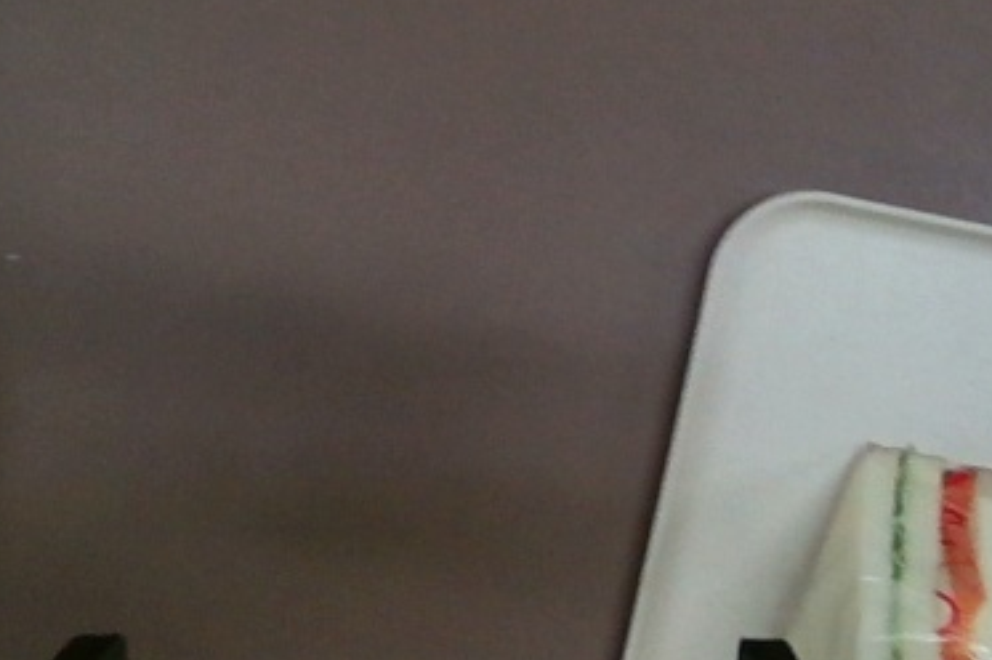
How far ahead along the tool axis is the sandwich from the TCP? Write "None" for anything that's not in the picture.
~15.3 centimetres.
